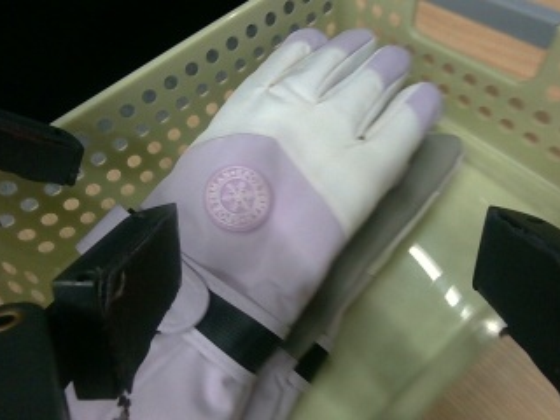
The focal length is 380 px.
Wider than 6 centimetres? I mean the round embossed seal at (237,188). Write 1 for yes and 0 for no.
0
